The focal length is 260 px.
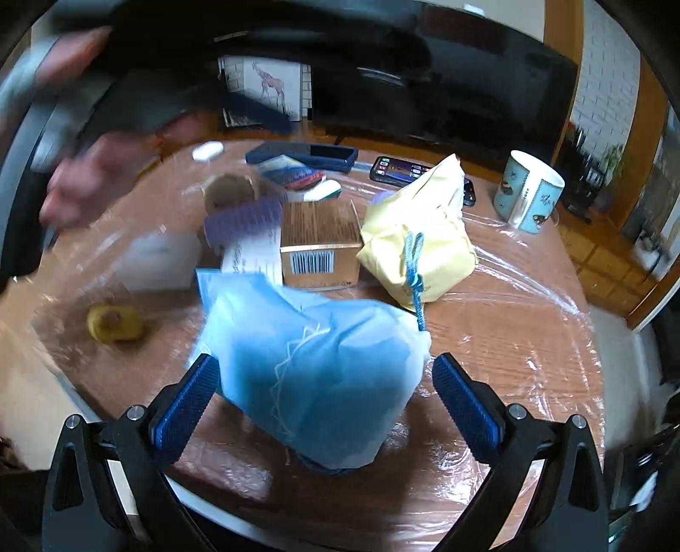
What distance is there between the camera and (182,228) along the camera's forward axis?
281 mm

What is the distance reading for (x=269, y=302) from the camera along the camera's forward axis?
12.7 cm

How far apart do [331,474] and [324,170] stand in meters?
0.357

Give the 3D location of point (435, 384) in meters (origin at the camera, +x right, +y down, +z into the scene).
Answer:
(0.048, 0.044, 0.103)

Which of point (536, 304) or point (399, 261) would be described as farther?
point (536, 304)

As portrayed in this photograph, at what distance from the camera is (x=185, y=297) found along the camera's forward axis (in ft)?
0.717

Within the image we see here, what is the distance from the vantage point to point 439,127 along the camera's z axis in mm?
933

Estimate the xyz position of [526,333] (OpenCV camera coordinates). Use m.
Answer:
(0.185, 0.044, 0.187)

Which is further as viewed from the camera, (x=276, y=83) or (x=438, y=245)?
(x=276, y=83)

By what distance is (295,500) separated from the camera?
12.1 cm

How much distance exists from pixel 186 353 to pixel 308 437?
0.435 feet

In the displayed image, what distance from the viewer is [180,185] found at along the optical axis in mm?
353

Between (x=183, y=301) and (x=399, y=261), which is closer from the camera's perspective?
(x=399, y=261)

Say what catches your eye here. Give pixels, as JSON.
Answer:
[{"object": "blue bag", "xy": [315, 378]}]

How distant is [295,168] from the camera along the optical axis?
1.052 ft

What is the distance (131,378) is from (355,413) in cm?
19.2

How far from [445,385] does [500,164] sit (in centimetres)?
131.8

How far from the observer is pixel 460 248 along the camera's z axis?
148 millimetres
